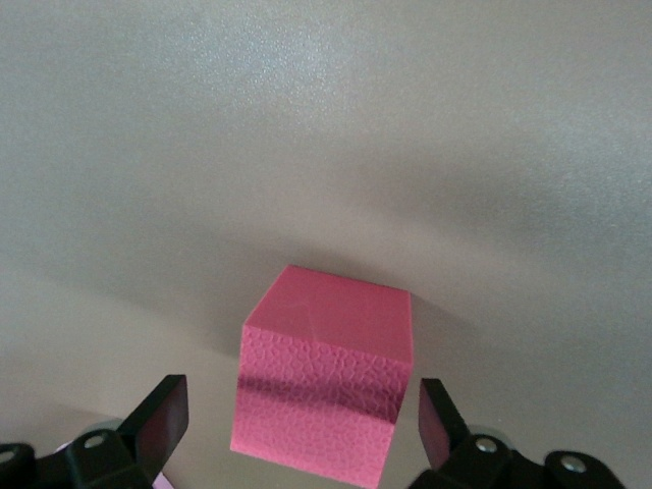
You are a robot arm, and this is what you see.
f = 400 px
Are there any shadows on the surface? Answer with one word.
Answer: Yes
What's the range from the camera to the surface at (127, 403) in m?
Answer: 0.240 meters
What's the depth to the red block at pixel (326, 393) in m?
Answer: 0.140 meters
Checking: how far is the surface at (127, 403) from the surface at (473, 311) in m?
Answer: 0.209 meters
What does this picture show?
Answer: A pink block with a textured side sits on a plain, pale grey surface between the two black fingers of a gripper.
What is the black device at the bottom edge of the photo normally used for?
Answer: It is used for grasping and holding objects.
